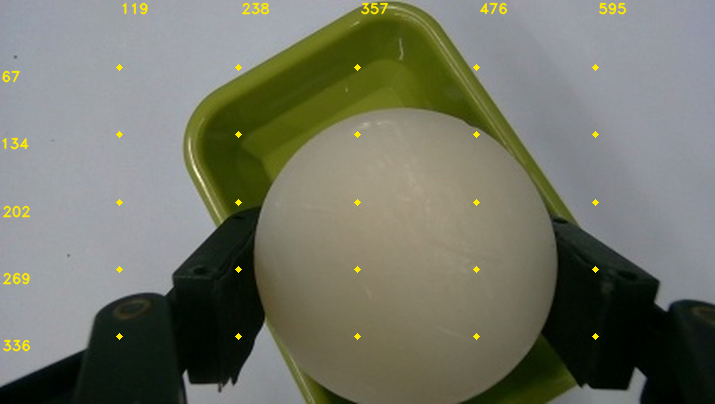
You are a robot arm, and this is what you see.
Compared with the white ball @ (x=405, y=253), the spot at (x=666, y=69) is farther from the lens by 7.9 centimeters.
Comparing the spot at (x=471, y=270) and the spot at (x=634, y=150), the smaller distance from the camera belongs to the spot at (x=471, y=270).
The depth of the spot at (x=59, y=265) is 15.1 centimeters.
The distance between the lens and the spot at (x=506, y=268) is 6.8 centimeters.
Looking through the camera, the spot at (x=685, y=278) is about 13.4 centimeters away.
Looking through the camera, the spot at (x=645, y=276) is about 6.4 centimeters away.
